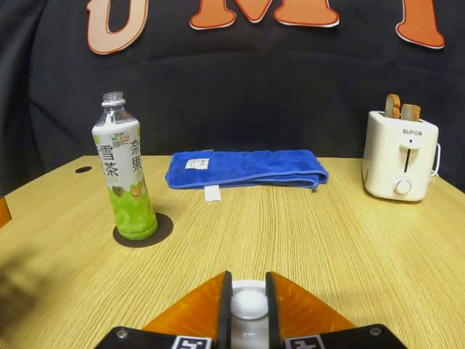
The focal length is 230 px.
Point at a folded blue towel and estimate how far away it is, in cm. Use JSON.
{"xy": [243, 168], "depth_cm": 52.4}
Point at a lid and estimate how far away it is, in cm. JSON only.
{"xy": [249, 304], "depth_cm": 11.7}
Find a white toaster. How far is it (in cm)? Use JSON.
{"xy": [400, 154], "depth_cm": 34.9}
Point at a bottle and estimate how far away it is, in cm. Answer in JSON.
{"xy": [125, 167], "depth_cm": 26.7}
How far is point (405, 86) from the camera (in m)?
0.482
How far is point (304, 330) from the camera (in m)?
0.079
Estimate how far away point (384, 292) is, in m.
0.184
